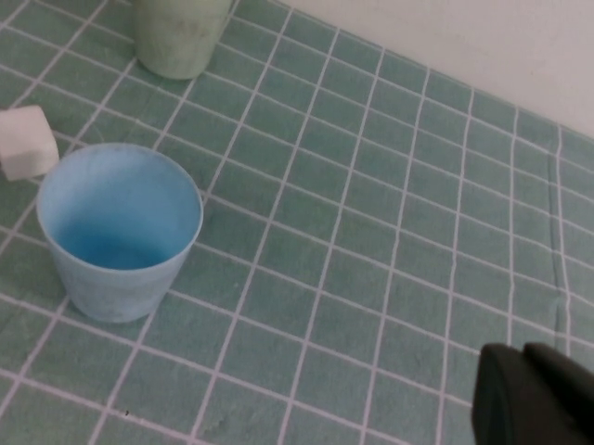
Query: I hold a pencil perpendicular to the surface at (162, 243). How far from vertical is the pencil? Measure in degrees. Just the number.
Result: 85
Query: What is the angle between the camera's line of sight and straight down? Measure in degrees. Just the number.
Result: 39
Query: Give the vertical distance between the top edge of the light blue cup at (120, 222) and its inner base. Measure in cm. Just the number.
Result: 8.7
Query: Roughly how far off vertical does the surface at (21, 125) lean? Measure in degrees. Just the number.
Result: 85
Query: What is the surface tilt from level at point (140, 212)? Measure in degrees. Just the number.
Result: 81
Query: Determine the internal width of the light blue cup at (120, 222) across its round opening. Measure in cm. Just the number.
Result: 7.4
